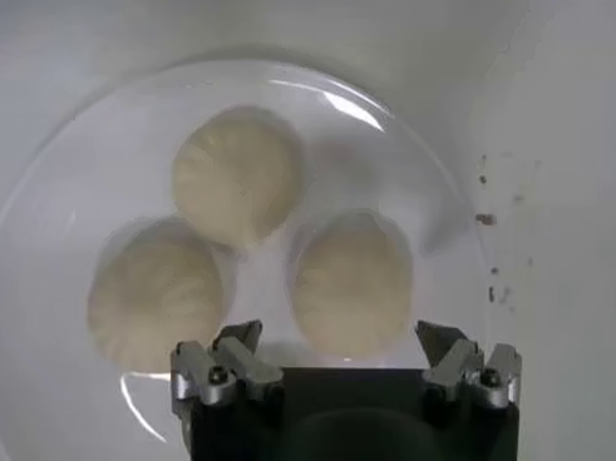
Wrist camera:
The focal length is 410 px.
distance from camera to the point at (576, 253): 30 cm
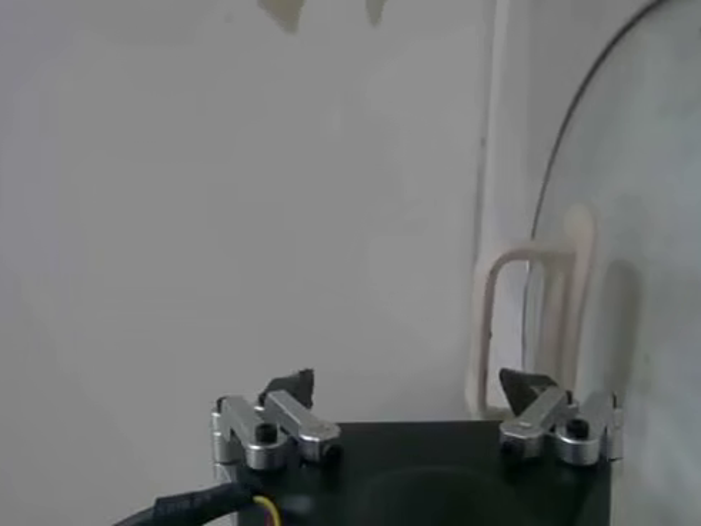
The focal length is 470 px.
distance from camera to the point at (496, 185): 50 cm
